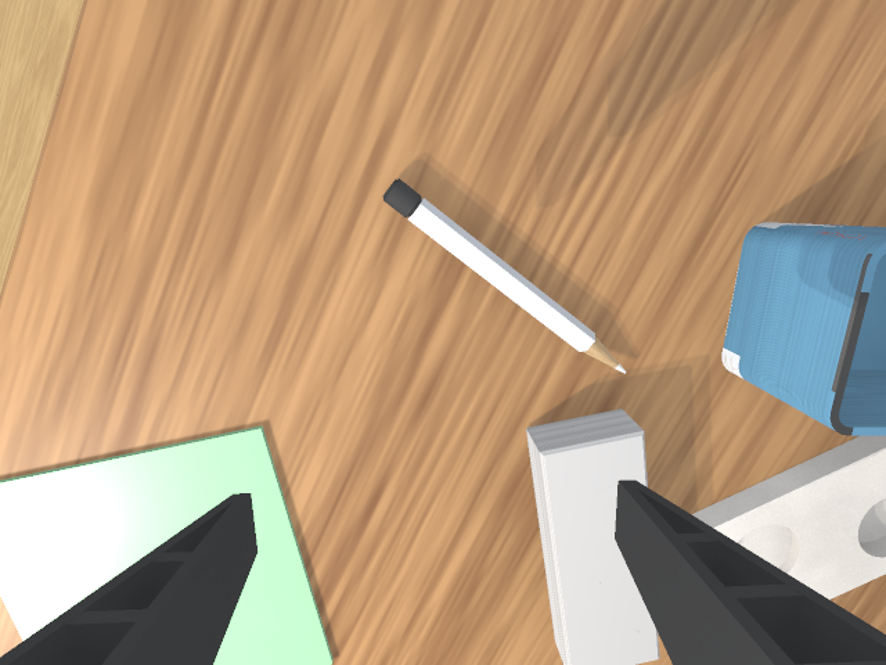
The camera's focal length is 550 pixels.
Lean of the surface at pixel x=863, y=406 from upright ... 0 degrees
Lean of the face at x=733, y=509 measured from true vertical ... 0 degrees
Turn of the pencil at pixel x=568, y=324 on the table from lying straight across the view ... 38 degrees
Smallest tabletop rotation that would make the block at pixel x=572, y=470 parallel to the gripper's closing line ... 82 degrees
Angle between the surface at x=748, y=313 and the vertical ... 0 degrees
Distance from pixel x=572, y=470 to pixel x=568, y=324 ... 4.6 cm
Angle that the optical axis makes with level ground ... 73 degrees
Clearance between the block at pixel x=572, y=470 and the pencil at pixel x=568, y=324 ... 1.4 cm
